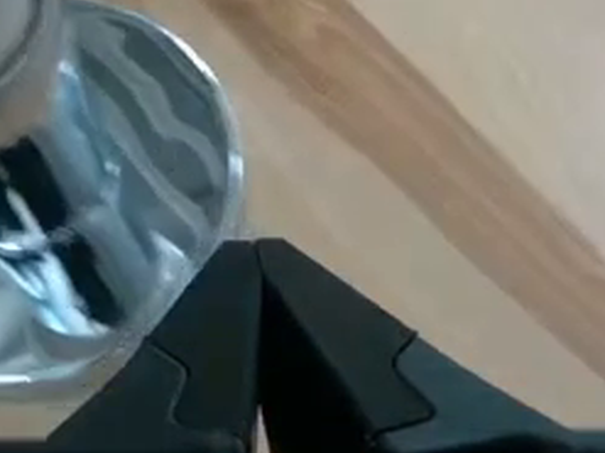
Q1. Identify the one closer to the camera: pixel x=199, y=366 or pixel x=373, y=216.
A1. Pixel x=199, y=366 is closest.

Q2. How far is pixel x=307, y=118 from where the picture was taken?
A2. It's about 20.5cm away.

Q3. Could you estimate how far pixel x=447, y=370 is from the camera?
A3. I'd say 7.4cm.

Q4. Kindly provide the distance between pixel x=373, y=216 and pixel x=307, y=118.
A4. Roughly 3.1cm in a straight line.

Q5. Kindly provide the distance between pixel x=447, y=370 and pixel x=113, y=221.
A5. Around 11.2cm.

Q6. How far from pixel x=388, y=228 is pixel x=42, y=344?
A6. About 8.3cm apart.

Q7. What's the distance to pixel x=113, y=221 from the camera position?
A7. Roughly 17.1cm.

Q8. For this image, determine the depth of pixel x=42, y=344.
A8. Its depth is about 16.5cm.

